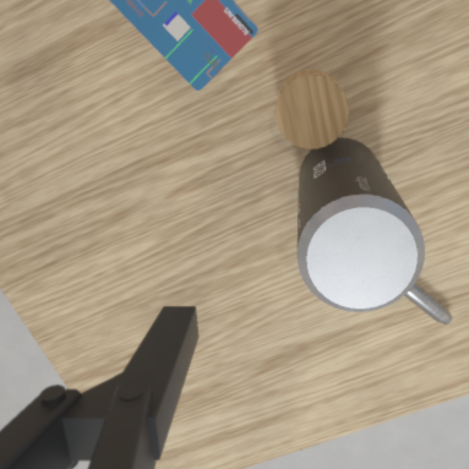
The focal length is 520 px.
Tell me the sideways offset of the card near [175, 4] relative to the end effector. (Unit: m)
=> Left: 0.083 m
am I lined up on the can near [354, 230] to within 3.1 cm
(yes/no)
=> Yes
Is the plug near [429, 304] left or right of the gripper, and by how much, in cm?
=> Right: 8.1 cm
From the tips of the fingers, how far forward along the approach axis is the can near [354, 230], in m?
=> About 0.075 m
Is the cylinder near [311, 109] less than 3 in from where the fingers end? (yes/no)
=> No
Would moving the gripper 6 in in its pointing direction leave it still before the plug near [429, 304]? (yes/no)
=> Yes
